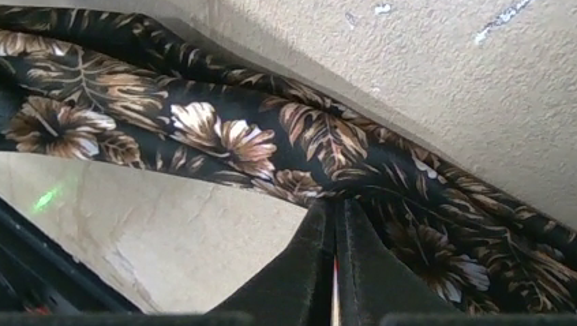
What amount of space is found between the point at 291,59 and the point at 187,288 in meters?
0.139

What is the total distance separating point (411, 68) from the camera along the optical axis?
0.116 meters

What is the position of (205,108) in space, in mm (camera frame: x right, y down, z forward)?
(-18, -12, 133)

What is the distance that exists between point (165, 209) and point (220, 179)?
0.075m

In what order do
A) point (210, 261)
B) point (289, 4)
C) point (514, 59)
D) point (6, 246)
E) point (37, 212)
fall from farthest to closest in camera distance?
point (6, 246) → point (37, 212) → point (210, 261) → point (289, 4) → point (514, 59)

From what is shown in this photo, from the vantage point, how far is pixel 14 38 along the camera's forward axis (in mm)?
132

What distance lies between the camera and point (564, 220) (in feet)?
0.373

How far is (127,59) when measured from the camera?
144mm

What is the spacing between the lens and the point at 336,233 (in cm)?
11.9

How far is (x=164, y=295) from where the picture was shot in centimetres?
26.6

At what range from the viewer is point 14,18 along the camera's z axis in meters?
0.136

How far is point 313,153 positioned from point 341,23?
0.028 metres

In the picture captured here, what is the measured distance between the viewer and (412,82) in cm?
11.8

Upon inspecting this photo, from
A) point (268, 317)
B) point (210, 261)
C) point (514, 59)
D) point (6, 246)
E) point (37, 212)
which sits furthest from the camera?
point (6, 246)

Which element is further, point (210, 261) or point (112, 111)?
point (210, 261)

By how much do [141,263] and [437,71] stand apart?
18.4 cm

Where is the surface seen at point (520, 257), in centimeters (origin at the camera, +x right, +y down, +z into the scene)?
(4.6, 1.9, 11.4)

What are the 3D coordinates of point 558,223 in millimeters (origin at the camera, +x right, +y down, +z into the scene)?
(54, 12, 113)

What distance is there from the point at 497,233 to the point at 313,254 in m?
0.039

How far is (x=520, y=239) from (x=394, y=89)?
39mm

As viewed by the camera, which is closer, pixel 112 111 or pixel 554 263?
pixel 554 263

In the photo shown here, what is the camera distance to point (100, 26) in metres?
0.141

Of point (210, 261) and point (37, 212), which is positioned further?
point (37, 212)
